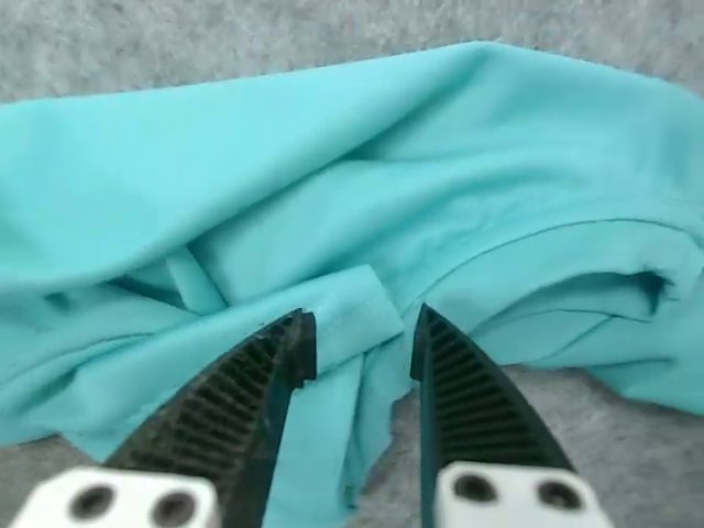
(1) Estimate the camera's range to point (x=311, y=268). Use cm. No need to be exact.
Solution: 14
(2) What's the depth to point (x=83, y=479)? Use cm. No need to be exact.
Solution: 8
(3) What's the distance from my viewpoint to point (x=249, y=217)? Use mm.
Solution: 145
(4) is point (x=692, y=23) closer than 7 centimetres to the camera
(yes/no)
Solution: no
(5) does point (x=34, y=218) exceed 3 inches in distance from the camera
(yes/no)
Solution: yes
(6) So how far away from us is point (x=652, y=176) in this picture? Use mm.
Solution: 140
